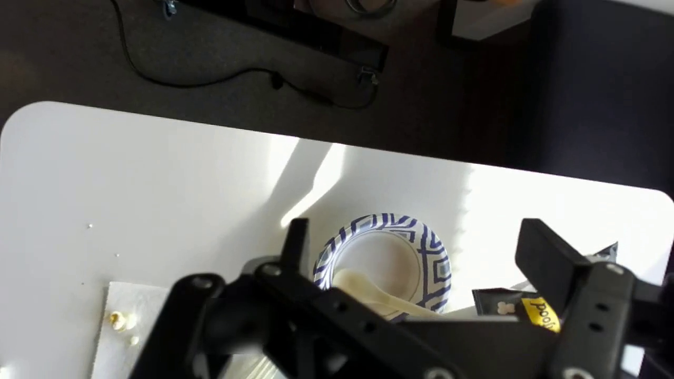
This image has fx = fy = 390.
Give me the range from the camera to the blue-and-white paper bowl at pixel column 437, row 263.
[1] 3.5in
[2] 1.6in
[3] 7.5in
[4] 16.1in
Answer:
4
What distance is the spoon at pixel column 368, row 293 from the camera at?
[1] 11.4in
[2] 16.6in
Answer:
2
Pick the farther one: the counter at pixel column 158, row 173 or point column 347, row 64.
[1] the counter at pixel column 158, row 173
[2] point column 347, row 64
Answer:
2
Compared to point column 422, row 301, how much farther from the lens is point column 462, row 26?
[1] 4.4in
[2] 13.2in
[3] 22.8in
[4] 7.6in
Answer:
3
